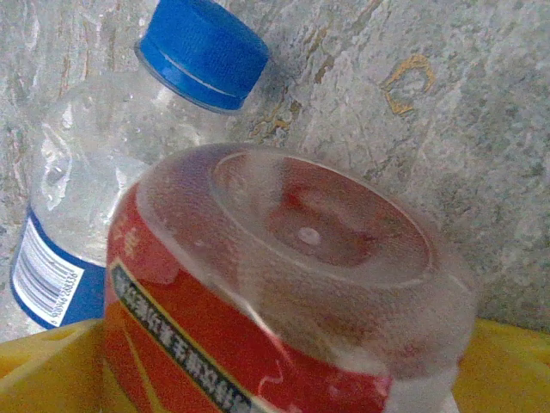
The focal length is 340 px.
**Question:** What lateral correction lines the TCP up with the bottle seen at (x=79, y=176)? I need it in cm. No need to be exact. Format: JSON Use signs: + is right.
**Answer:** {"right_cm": -5}

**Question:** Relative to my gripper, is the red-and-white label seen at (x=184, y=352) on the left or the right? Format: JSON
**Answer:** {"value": "left"}

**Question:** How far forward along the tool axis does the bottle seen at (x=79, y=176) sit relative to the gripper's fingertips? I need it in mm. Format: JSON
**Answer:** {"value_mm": 16}

